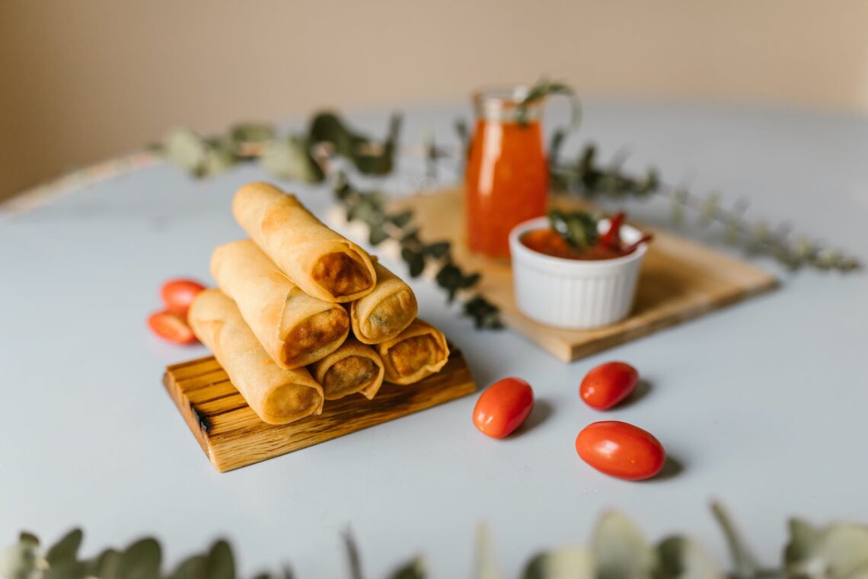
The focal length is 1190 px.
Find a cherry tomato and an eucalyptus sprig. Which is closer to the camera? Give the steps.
Cherry tomato: at (620, 449), depth ≈ 51.4 cm
Eucalyptus sprig: at (355, 200), depth ≈ 72.7 cm
Depths: 51.4 < 72.7
Closer to the camera: cherry tomato
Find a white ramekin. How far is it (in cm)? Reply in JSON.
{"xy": [574, 283], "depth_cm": 61.9}
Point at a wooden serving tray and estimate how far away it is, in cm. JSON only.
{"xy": [658, 291], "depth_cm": 67.1}
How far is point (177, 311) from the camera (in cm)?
64.3
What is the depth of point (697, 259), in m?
0.710
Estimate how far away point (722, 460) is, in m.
0.529
